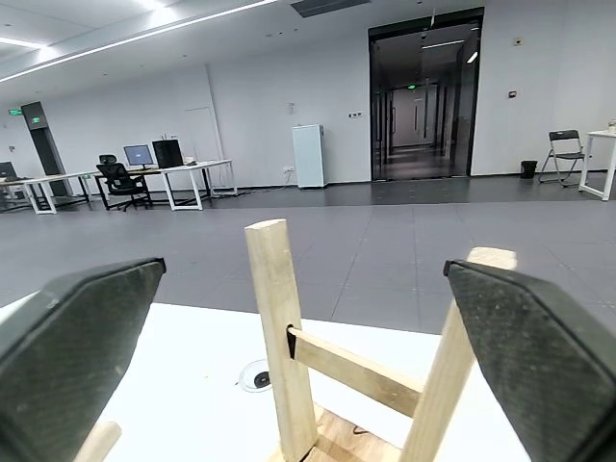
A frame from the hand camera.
Depth estimate for the point at 73,291, please. Give it in inches. Answer: 2.7
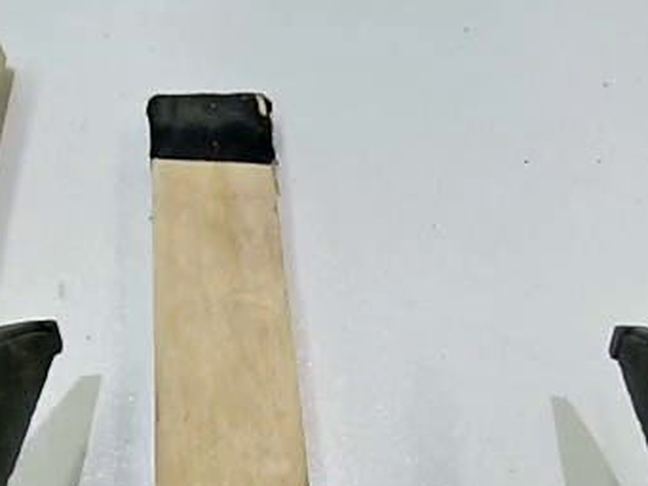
Depth estimate for the short crossbar seen at 223,365, please. Give it in inches. Answer: 4.6
